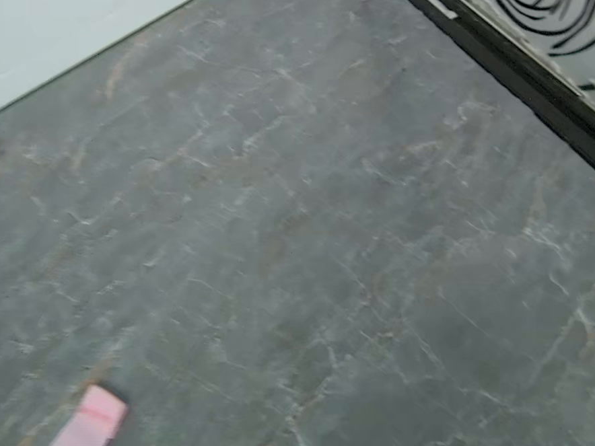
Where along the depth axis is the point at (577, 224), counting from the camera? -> 8.4 inches.
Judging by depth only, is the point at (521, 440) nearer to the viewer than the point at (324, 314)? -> Yes.
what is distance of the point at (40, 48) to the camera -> 17.1 inches.
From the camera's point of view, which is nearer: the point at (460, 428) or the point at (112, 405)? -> The point at (460, 428).
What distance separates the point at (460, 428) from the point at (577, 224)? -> 4.3 inches.
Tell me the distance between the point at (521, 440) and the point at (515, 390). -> 0.7 inches.
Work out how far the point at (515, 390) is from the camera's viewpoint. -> 7.4 inches.
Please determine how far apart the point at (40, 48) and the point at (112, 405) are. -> 13.2 inches.
